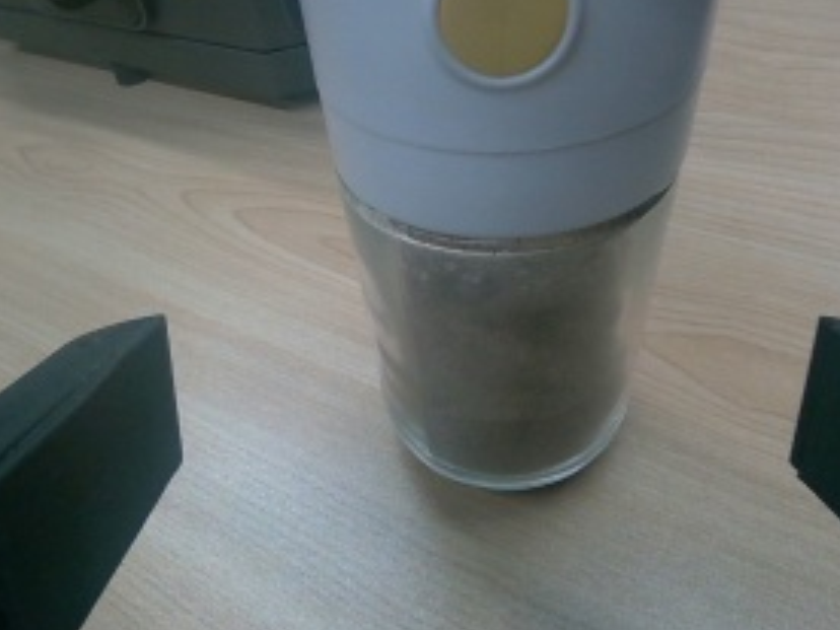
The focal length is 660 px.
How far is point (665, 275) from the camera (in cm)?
18.3
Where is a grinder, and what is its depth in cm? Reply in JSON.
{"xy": [509, 44], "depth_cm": 6.7}
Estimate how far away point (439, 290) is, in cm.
9.6
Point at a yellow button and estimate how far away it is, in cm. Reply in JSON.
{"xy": [503, 1], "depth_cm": 6.4}
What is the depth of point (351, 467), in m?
0.150
